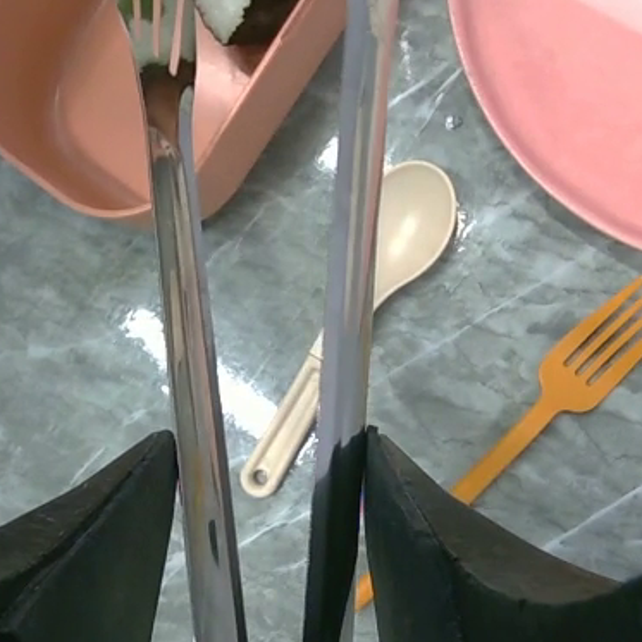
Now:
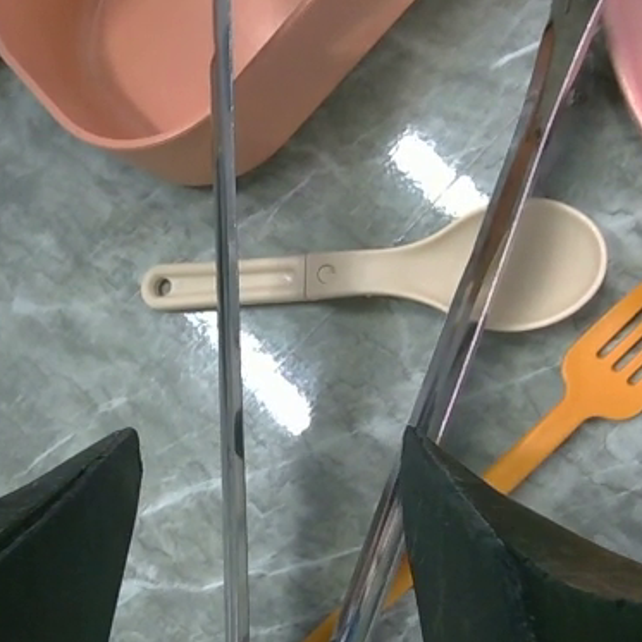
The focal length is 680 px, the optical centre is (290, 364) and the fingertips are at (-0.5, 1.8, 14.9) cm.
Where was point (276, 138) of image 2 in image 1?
[233, 185]
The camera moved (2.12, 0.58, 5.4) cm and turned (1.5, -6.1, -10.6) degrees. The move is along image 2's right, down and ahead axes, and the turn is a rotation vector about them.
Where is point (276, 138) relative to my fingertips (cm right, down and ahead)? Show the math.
In image 1: (233, 185)
Lens distortion: small
Without the rotation = (233, 185) rotated by (-1.5, 6.1, 10.6) degrees = (337, 203)
Disparity in y = 203 - 138 = 65 px
Pixels from centre = 203 - 364 = -161 px
Depth = (focal length · move down - pixels from centre · move ahead) / disparity = (680 · 0.58 - (-161) · 5.4) / 65 = (394.4 - (-869.4)) / 65 = 1263.8 / 65 = 19.4 cm
Right of the camera = (x - centre x) · depth / focal length = (276 - 290) · 19.4 / 680 = -0.4 cm
Down from the camera = (y - centre y) · depth / focal length = (138 - 364) · 19.4 / 680 = -6.4 cm
From the fingertips = (right, down, depth) - fingertips = (-0.4, -6.4, 19.4) - (-0.5, 1.8, 14.9) = (0.1, -8.2, 4.5) cm
If I closed now, would that point be between the fingertips? no
